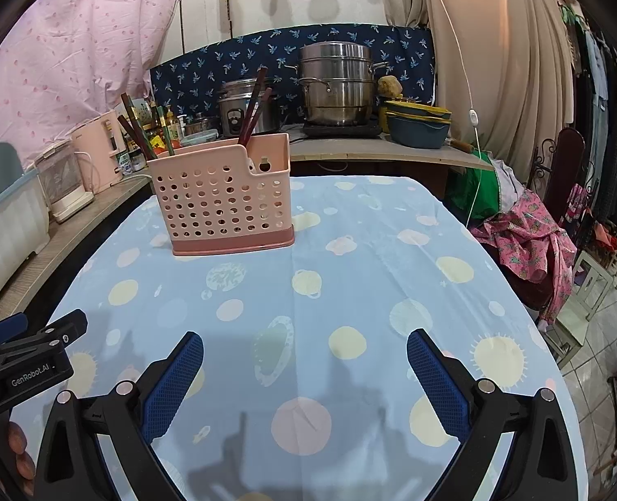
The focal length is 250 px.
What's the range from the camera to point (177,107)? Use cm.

~109.2 cm.

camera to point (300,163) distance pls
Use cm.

~70.4 cm.

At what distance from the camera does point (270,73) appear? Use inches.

~39.0 in.

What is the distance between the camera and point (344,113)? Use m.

~0.793 m.

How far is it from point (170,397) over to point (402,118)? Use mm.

~861 mm.

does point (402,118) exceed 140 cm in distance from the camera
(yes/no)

No.

